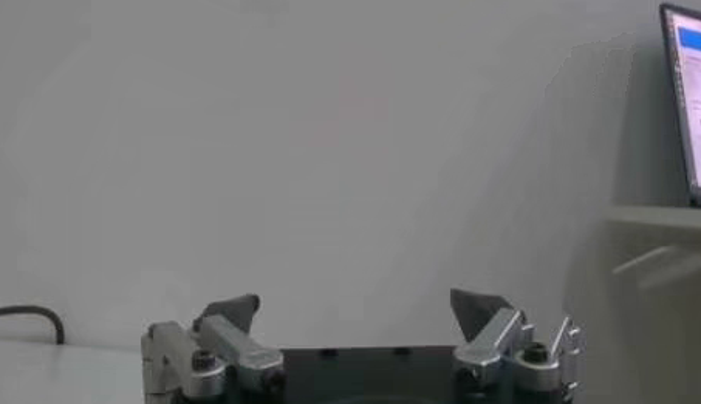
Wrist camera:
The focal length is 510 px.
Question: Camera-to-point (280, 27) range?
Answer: 55.5 cm

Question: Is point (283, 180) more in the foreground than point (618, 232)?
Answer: yep

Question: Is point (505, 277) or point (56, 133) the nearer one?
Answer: point (56, 133)

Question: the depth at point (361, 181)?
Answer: 58.0 cm

